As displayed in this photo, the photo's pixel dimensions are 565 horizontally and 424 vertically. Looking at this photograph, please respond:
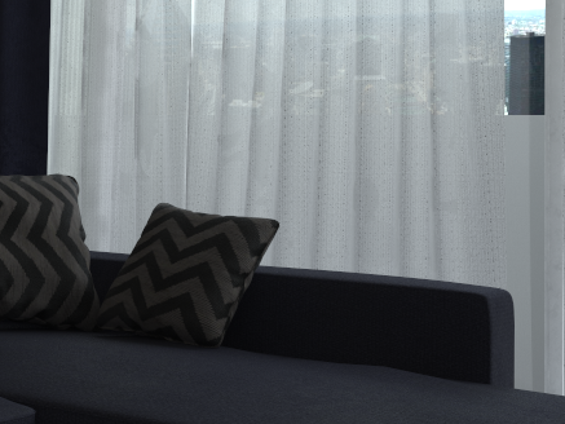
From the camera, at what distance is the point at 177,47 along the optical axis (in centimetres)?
393

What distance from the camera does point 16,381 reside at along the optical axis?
2.39 m

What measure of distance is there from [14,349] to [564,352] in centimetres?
150

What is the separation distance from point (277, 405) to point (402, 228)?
1.35 metres

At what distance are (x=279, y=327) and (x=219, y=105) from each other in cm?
113

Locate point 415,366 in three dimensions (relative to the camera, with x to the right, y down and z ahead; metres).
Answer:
(0.31, 0.36, 2.81)

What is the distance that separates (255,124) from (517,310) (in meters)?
1.00

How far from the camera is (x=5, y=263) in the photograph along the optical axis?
304 cm

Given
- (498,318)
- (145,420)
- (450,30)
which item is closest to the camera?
(145,420)

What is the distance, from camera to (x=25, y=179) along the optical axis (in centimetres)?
326

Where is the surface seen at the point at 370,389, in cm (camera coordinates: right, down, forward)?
(18, 36, 244)

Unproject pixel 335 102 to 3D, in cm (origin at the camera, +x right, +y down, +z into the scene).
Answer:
(17, -35, 364)

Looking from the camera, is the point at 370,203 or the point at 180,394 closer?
the point at 180,394

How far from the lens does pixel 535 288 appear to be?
3.44m

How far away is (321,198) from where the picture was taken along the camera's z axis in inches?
143

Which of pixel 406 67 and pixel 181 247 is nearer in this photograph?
pixel 181 247

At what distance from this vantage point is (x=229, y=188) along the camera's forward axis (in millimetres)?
3819

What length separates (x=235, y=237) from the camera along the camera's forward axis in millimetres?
2977

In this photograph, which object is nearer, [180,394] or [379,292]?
[180,394]

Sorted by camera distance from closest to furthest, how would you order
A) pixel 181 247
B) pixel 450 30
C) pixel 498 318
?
1. pixel 498 318
2. pixel 181 247
3. pixel 450 30

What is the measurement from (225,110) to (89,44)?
2.12 feet

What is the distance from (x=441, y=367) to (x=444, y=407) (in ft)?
1.46

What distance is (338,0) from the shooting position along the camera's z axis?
11.9 ft
